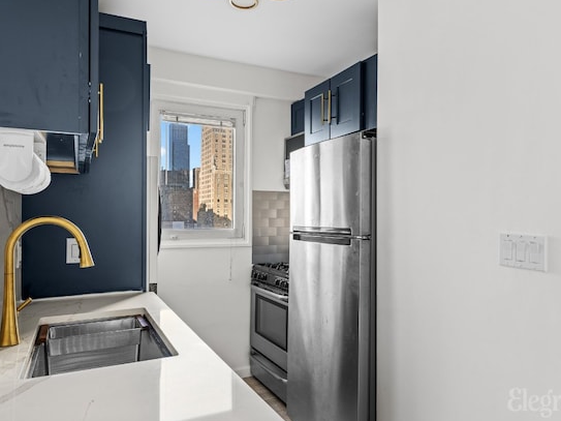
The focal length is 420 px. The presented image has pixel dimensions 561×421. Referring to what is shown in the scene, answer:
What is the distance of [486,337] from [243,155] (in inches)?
99.9

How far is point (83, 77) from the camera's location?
1070 millimetres

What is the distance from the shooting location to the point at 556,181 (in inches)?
48.2

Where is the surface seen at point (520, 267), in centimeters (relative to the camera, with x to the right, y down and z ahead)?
(76, 18, 132)

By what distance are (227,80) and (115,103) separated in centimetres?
152

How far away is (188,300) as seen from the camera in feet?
10.8

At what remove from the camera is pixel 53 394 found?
89 centimetres

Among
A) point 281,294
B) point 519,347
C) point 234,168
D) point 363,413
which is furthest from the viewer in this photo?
point 234,168

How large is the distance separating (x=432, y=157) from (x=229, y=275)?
7.21ft

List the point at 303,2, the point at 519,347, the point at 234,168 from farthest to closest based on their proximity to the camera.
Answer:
the point at 234,168
the point at 303,2
the point at 519,347

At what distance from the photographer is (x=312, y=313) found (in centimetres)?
233

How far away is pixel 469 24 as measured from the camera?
151 cm

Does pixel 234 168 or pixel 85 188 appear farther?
pixel 234 168

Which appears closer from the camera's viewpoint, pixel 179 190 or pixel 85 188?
pixel 85 188

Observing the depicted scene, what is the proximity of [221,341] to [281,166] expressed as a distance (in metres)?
1.56

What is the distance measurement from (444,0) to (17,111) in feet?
4.99

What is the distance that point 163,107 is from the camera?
3.26 m

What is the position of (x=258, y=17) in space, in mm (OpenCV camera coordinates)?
(-133, -1186, 2568)

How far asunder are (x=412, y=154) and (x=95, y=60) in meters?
1.24

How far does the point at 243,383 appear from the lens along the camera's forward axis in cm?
92

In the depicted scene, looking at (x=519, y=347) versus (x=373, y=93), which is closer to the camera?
(x=519, y=347)

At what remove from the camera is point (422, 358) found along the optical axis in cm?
171

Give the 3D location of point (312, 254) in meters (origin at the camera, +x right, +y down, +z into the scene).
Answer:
(0.18, 0.25, 2.33)
